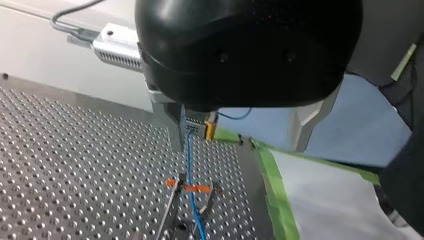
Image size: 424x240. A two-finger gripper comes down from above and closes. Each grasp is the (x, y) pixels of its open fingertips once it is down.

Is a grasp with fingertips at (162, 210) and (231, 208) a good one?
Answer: Yes

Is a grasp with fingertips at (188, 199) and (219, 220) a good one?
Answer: Yes

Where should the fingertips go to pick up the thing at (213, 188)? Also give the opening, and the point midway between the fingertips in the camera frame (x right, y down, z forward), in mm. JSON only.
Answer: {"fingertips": [[193, 198], [220, 216]], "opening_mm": 29, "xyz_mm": [-8, 70, 275]}

